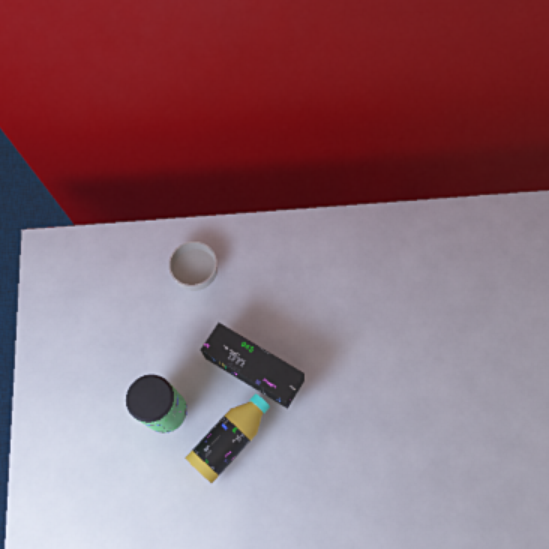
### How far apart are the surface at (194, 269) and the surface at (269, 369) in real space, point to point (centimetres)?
22.7

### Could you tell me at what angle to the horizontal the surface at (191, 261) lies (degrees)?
0

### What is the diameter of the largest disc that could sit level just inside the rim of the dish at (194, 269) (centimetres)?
7.1

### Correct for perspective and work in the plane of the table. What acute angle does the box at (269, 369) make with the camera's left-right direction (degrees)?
32

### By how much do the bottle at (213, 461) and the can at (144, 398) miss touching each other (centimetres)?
4.2

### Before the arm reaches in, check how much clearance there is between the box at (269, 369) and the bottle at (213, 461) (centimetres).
0.9

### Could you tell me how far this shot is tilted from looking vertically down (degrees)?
20

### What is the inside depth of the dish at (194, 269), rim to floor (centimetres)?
2.4

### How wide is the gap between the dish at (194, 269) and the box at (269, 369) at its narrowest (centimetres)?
7.9

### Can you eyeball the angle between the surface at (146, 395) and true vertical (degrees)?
90

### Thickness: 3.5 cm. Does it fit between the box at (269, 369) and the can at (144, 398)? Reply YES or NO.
YES

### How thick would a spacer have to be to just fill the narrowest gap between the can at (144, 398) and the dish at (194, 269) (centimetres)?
16.0

